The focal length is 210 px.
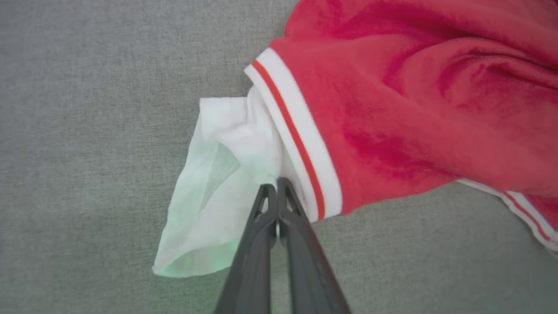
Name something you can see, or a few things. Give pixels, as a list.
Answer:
- white cuff panel [218,174]

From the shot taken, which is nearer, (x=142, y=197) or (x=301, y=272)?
(x=301, y=272)

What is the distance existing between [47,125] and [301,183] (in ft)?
0.497

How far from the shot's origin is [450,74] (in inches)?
5.34

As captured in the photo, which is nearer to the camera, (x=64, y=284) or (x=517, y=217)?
(x=64, y=284)

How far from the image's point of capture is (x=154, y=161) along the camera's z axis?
12.0cm

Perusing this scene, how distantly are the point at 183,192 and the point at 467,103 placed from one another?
7.19 inches

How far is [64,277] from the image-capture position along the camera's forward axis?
11.0cm

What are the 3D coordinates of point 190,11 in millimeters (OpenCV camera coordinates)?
(-60, -94, 142)

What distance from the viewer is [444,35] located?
13.9cm

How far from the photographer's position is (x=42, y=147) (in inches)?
4.60

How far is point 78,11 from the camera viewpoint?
0.137 m

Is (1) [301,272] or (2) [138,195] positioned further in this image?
(2) [138,195]

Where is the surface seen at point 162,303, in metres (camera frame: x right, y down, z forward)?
(-0.065, 0.084, 0.114)

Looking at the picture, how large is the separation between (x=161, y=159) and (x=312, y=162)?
85 mm

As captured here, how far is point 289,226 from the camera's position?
7.0 cm

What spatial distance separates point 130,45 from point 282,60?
10.3 cm

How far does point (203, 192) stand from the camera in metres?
0.109
